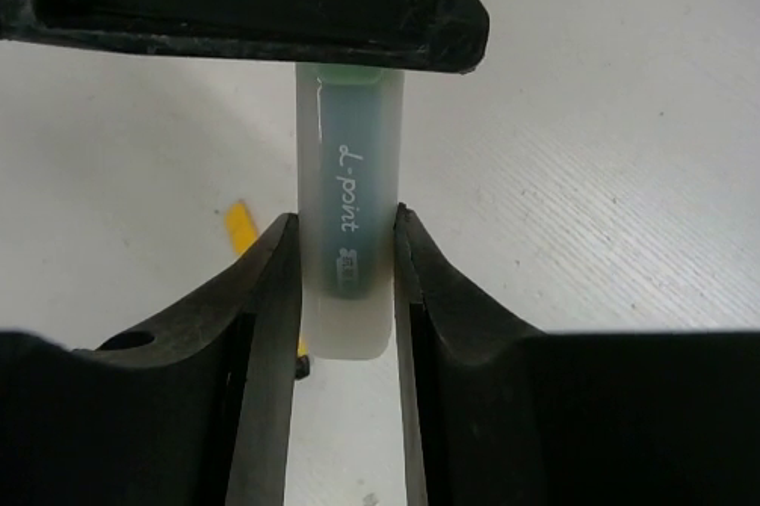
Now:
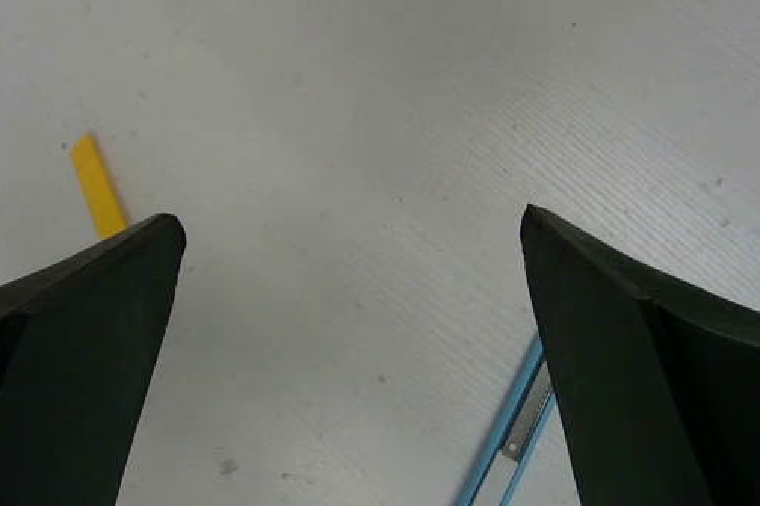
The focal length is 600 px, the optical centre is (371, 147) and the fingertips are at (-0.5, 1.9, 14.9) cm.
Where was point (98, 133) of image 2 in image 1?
[247, 201]
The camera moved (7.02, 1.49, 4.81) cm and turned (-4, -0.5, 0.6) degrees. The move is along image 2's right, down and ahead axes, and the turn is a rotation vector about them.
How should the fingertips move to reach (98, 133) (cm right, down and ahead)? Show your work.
Match in image 1: (247, 201)
Lens distortion: small
Without the rotation = (247, 201) rotated by (4, 0.5, -0.6) degrees = (253, 160)
Parallax in x = 253 - 98 = 155 px
Pixels from centre = 253 - 371 = -118 px
Depth = (focal length * move right - pixels from centre * move ahead) / parallax = (600 * 7.02 - (-118) * 4.81) / 155 = (4212 - (-567.58)) / 155 = 4779.58 / 155 = 30.8 cm
Right of the camera = (x - centre x) * depth / focal length = (98 - 371) * 30.8 / 600 = -14.0 cm
Down from the camera = (y - centre y) * depth / focal length = (133 - 147) * 30.8 / 600 = -0.7 cm
From the fingertips = (right, down, depth) - fingertips = (-14.0, -0.7, 30.8) - (-0.5, 1.9, 14.9) = (-13.5, -2.6, 15.9) cm
Between the fingers? no
